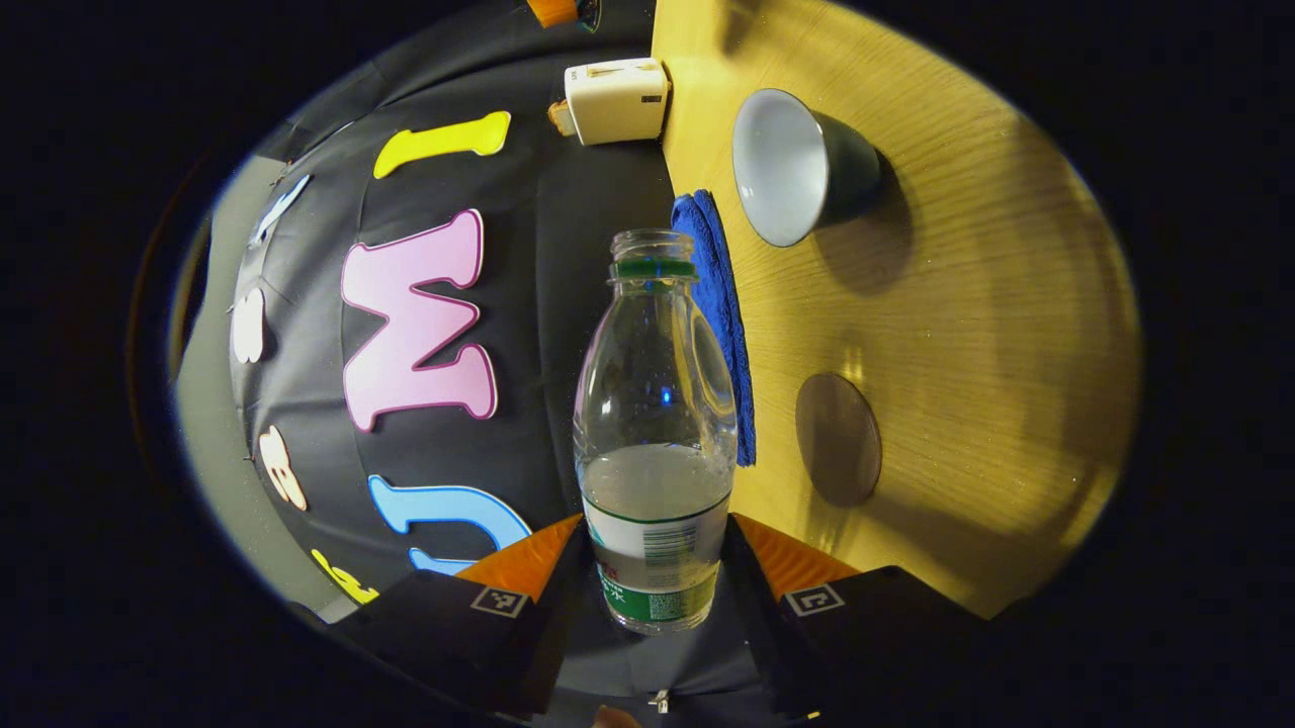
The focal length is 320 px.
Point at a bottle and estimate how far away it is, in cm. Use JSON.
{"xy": [654, 433], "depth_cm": 9.6}
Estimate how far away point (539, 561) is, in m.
0.093
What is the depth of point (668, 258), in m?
0.098
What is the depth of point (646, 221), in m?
0.443
